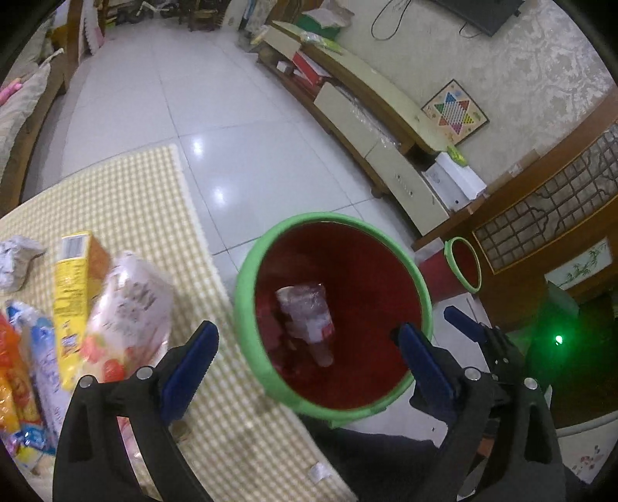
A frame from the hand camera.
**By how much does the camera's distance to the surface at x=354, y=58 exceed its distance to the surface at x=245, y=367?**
87.2cm

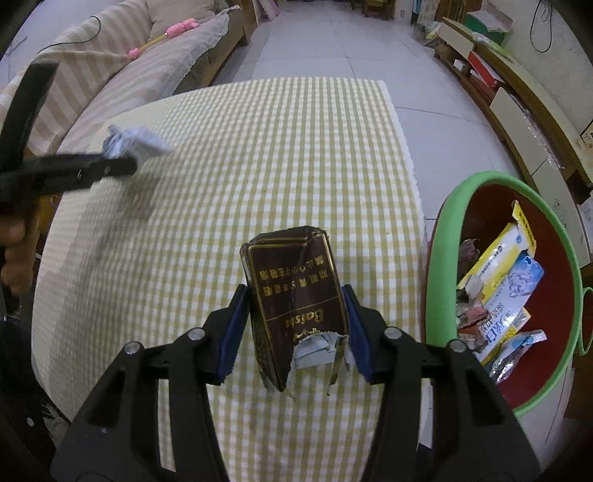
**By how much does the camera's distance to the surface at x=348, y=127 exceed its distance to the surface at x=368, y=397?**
10.1cm

